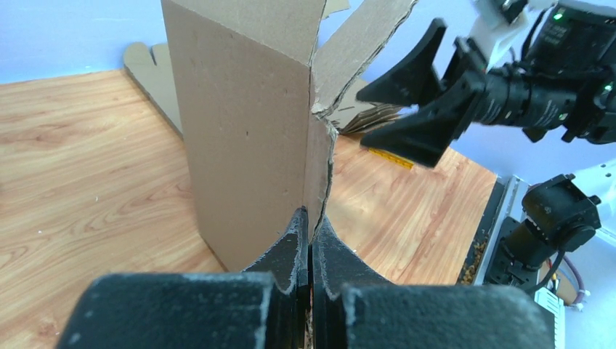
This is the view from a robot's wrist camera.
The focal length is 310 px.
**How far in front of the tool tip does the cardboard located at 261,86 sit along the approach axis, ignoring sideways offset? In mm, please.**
53 millimetres

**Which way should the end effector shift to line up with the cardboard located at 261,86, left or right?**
Left

